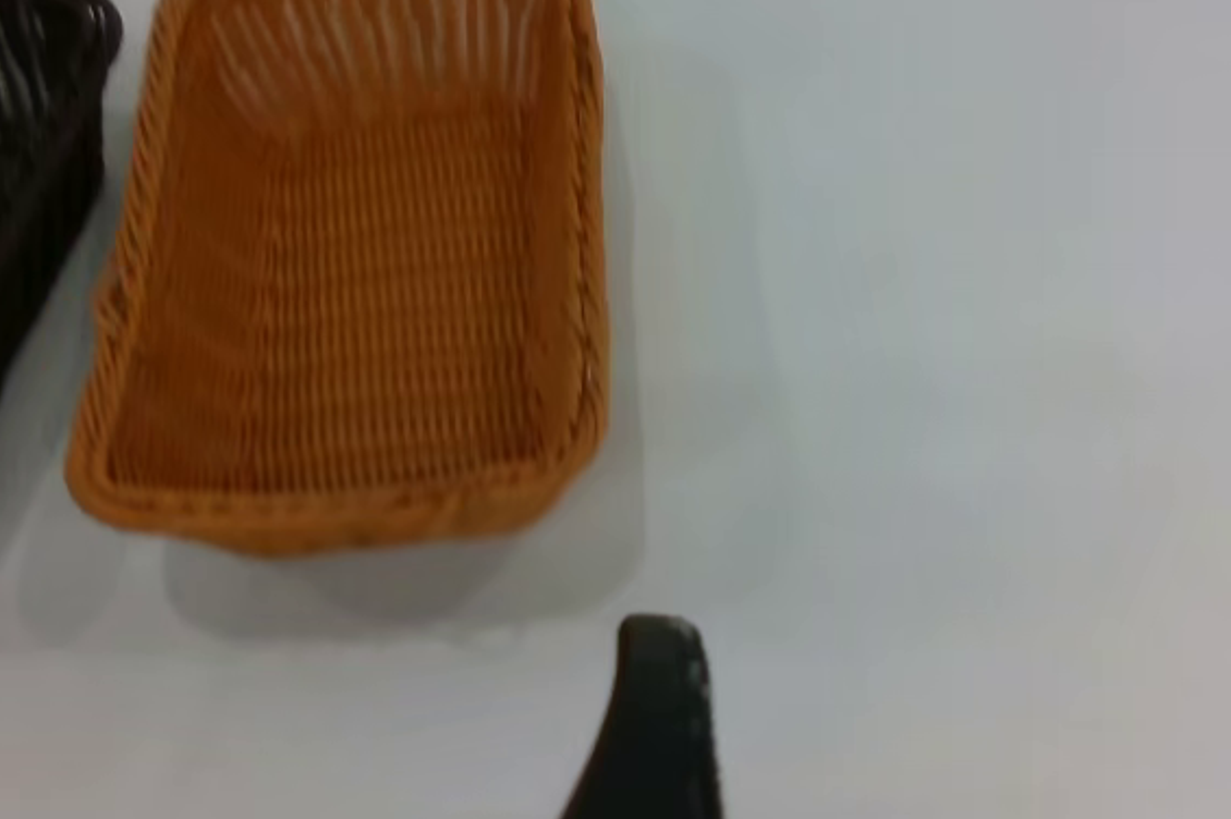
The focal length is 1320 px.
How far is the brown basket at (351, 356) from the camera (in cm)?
53.9
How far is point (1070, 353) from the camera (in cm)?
54.6
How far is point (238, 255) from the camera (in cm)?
60.7
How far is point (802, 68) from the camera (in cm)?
65.4
